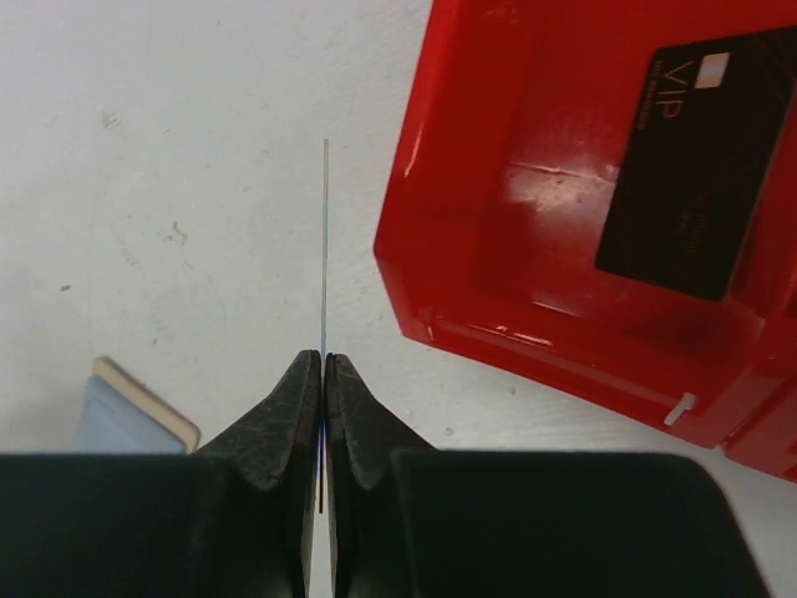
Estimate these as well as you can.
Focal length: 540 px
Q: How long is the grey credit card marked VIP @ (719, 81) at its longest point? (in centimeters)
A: 8.6 centimeters
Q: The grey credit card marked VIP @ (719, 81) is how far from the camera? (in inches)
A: 7.1 inches
